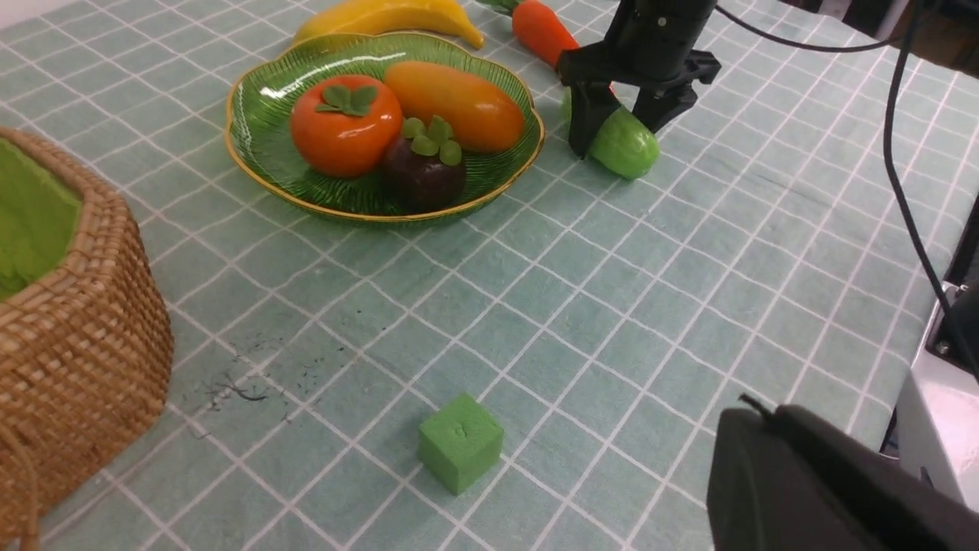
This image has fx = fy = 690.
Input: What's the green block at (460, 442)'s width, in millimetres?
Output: 49 millimetres
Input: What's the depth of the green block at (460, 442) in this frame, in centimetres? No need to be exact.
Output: 38 centimetres
